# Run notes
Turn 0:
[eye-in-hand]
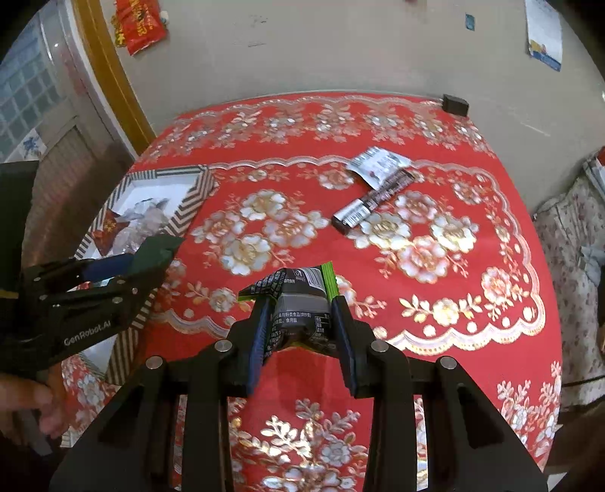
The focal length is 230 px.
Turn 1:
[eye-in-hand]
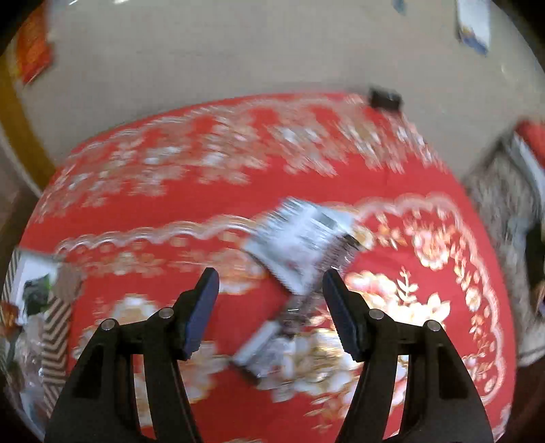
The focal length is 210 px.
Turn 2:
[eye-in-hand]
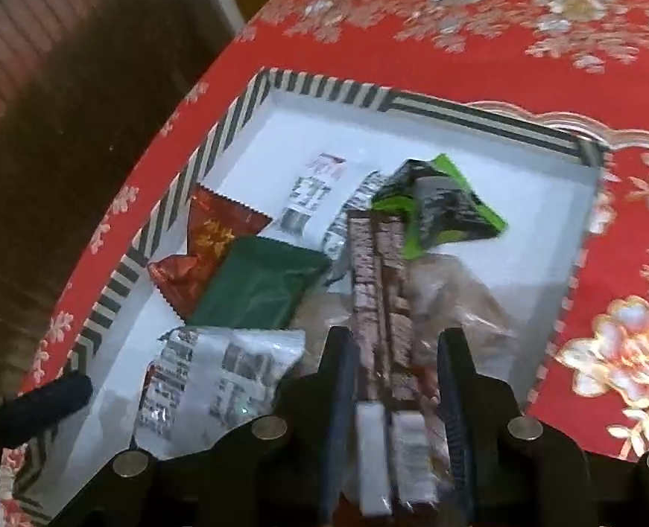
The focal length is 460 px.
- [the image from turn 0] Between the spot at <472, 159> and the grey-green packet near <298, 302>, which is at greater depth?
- the spot at <472, 159>
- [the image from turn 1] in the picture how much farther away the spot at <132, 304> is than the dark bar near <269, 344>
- 2.3 cm
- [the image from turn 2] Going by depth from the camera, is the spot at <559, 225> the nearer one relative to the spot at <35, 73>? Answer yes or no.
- yes
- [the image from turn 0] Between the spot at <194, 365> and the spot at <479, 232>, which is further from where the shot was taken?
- the spot at <479, 232>
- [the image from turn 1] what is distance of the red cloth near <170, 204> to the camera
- 21.6 cm
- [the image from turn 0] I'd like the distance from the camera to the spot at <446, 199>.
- 28.8 cm
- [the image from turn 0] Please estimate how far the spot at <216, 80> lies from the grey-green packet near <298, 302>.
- 68.9 cm
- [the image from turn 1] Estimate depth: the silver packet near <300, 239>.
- 15.8 cm
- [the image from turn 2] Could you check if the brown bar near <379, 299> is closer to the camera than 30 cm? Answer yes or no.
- yes
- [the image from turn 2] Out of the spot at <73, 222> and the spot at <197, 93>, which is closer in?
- the spot at <197, 93>
